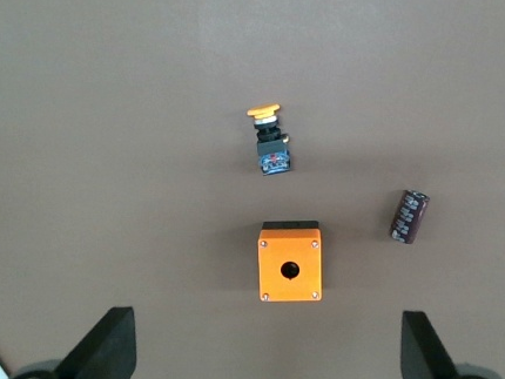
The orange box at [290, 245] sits 36cm from the gripper's fingertips.
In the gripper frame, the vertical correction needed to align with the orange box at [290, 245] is 8cm down.
